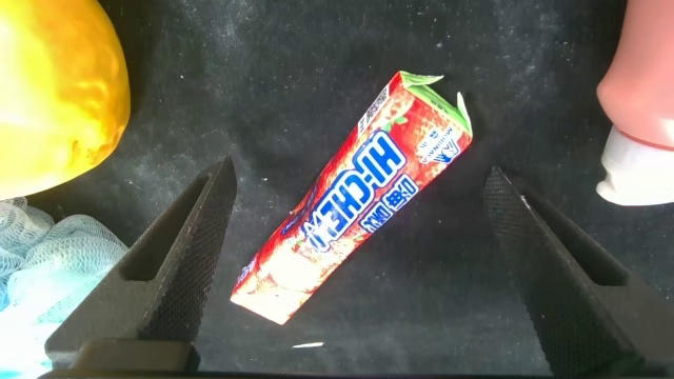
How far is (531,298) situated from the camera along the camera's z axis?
0.095 meters

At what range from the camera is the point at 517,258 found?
10.3 centimetres

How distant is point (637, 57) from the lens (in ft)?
0.272

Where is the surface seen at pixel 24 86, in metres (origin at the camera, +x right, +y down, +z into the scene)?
(-0.074, -0.025, 0.081)

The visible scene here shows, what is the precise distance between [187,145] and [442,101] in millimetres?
93

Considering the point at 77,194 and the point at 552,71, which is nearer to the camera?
the point at 552,71

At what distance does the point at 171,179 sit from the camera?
14.0 centimetres

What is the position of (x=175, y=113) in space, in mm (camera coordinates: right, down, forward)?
(-57, -29, 123)

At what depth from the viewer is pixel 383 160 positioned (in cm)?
10.8

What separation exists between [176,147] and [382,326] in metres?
0.128

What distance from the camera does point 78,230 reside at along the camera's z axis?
0.156 m

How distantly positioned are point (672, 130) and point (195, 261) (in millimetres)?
123

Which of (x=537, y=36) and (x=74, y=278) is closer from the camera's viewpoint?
(x=537, y=36)

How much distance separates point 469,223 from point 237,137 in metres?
0.094

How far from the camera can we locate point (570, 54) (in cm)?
9.8

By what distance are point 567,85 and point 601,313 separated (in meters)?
0.068

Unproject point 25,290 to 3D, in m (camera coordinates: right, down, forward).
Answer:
(-0.118, 0.037, 0.129)

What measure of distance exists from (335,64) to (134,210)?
114mm

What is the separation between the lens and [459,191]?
4.95 inches

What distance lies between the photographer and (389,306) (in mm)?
164

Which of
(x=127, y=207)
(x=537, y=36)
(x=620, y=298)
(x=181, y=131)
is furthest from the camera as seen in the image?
(x=127, y=207)

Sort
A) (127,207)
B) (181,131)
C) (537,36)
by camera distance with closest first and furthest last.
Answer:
(537,36) < (181,131) < (127,207)

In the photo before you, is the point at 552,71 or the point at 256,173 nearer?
the point at 552,71
